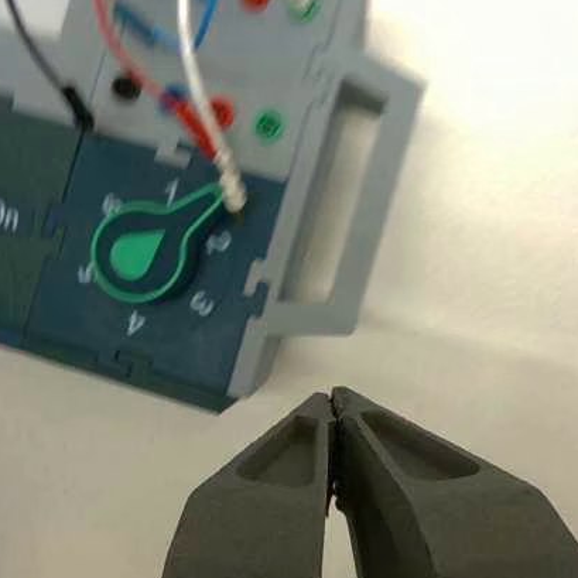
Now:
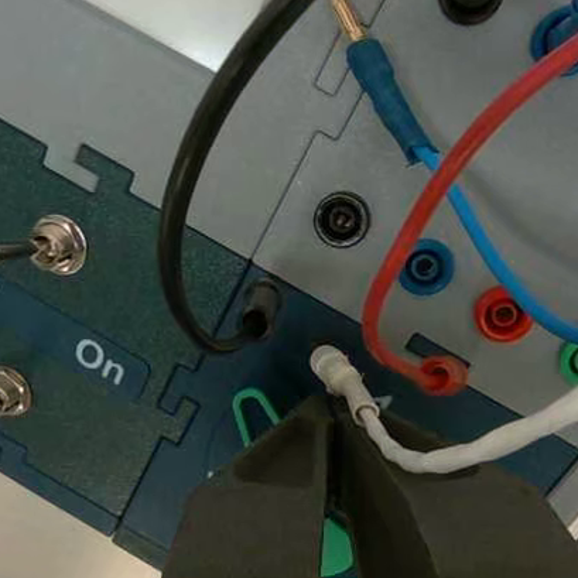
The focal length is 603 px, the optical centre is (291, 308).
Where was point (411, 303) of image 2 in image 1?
[172, 122]
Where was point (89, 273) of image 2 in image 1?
out of view
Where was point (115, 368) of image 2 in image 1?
[12, 219]
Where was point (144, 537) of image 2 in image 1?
[47, 339]
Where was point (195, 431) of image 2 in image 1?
[67, 245]
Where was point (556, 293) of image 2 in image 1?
[241, 97]
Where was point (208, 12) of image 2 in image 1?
[43, 9]
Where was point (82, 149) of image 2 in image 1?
out of view
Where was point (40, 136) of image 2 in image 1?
out of view
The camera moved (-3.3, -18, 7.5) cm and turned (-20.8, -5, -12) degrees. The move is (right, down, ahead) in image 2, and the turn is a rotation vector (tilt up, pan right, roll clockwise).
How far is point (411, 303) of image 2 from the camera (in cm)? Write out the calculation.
Match in image 1: (172, 122)
Lens distortion: small
Corrected for the turn = (172, 122) rotated by (20.8, 5, 12) degrees = (282, -178)
Shift in y = -178 - 303 = -481 px
Pixels from centre = -178 - 308 = -486 px
Depth = (focal length * move down - pixels from centre * move ahead) / shift = (603 * (-18) - (-486) * 7.5) / (-481) = (-10854 - (-3645)) / (-481) = -7209 / (-481) = 15.0 cm
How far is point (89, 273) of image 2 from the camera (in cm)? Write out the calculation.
Match in image 1: out of view, so can't triangulate
Depth by eye ~ 16.6 cm
